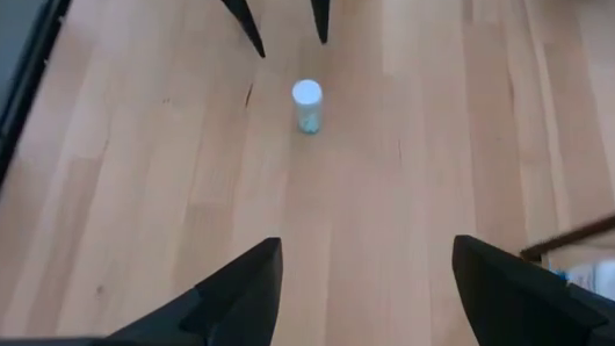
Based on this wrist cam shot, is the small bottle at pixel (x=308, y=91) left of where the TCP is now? Yes
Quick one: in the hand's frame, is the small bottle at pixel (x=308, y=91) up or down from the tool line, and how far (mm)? 18mm up
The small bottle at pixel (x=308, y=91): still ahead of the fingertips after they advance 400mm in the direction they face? No
